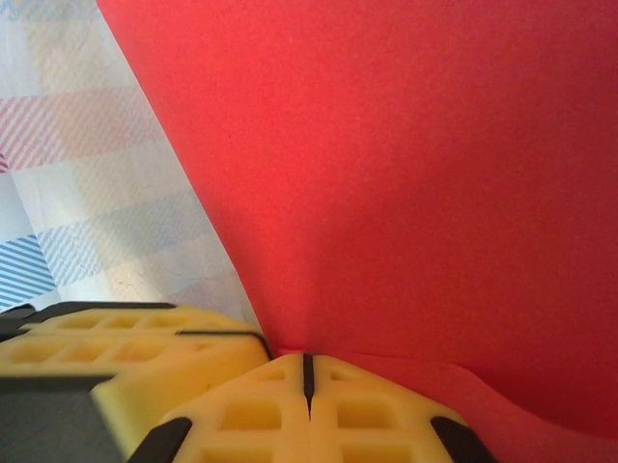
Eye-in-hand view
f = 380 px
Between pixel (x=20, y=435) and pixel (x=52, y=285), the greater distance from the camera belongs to pixel (x=52, y=285).
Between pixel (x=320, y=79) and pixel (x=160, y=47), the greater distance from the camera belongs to pixel (x=160, y=47).
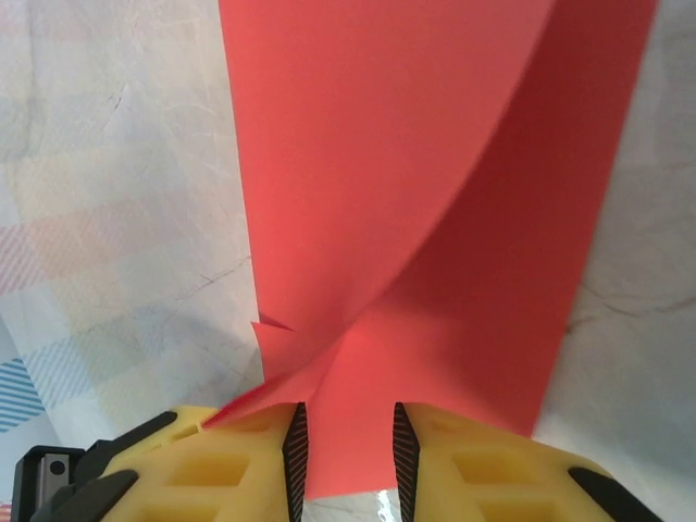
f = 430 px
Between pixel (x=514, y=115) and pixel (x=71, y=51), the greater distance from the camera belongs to pixel (x=71, y=51).
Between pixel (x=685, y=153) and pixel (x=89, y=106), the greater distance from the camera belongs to pixel (x=89, y=106).
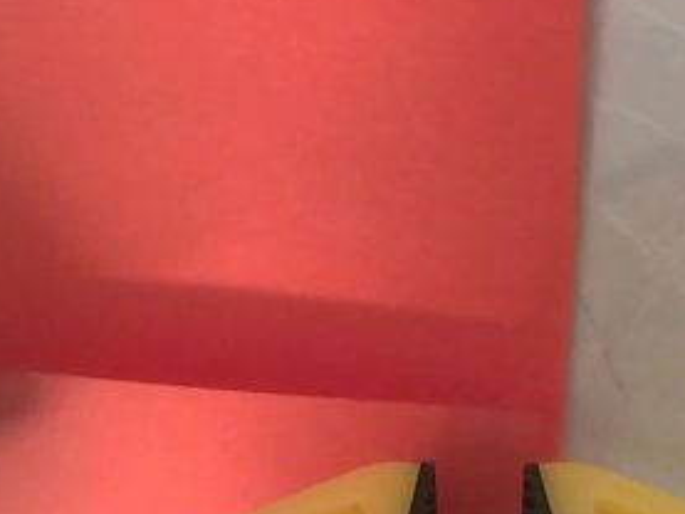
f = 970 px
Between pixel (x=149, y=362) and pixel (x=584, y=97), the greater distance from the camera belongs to pixel (x=149, y=362).
